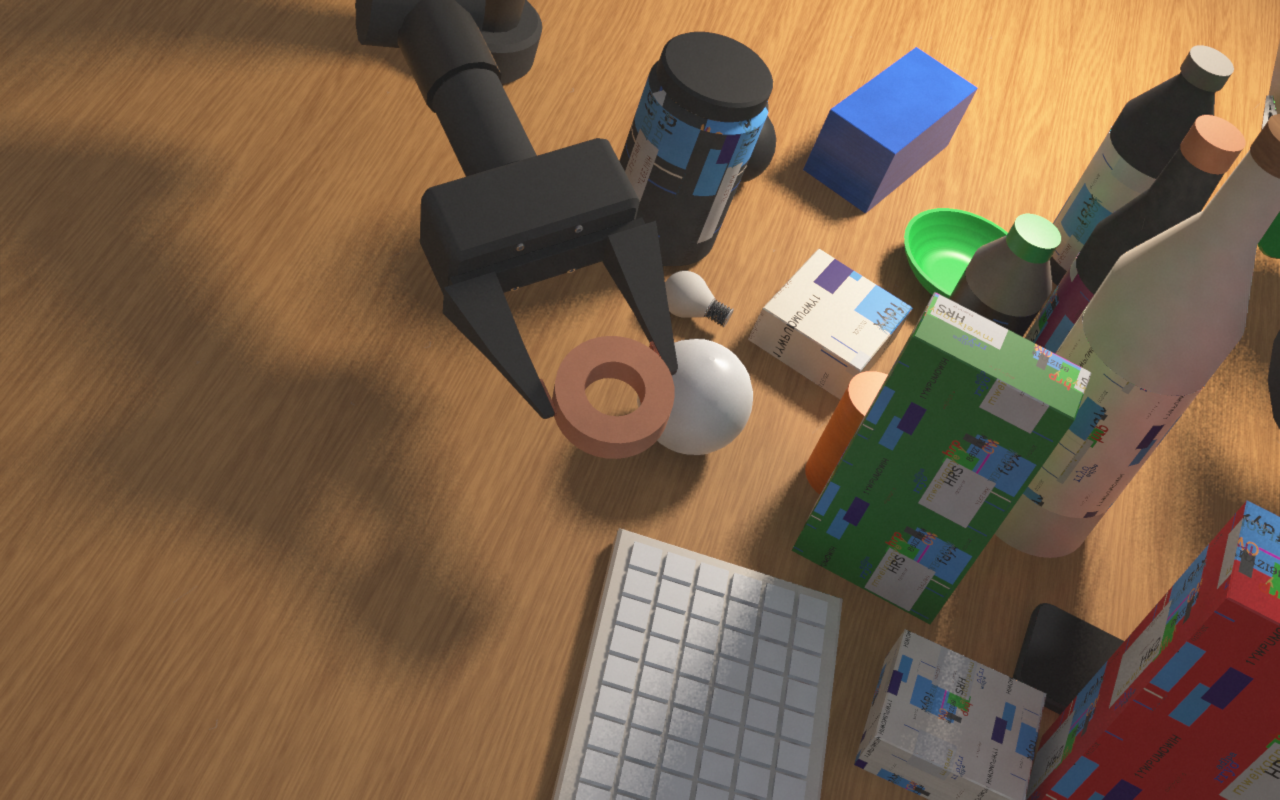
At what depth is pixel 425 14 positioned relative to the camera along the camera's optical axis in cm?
95.0

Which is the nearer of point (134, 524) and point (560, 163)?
point (134, 524)

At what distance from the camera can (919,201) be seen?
1.201 m

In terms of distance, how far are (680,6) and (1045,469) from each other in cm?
51.1

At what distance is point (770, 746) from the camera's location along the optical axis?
84.3cm

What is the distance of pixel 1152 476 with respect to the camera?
1.077 meters

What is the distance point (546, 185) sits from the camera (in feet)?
2.957

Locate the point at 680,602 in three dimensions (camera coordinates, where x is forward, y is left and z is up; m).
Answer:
(0.887, -0.021, -0.107)

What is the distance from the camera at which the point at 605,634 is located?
2.837 feet

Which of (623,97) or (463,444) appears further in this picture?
(623,97)

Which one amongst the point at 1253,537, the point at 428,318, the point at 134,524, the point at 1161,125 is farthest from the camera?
the point at 1161,125

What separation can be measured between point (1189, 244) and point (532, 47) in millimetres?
488

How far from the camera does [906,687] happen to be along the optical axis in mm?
873

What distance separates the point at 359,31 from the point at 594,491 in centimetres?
30.4

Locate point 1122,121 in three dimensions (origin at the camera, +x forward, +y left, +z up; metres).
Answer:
(1.102, -0.317, 0.183)

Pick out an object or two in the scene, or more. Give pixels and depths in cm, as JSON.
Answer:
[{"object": "box", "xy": [829, 323], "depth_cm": 104.4}, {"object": "block", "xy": [889, 129], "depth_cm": 115.1}]

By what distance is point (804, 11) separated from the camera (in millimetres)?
1323

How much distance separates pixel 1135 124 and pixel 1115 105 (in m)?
0.277
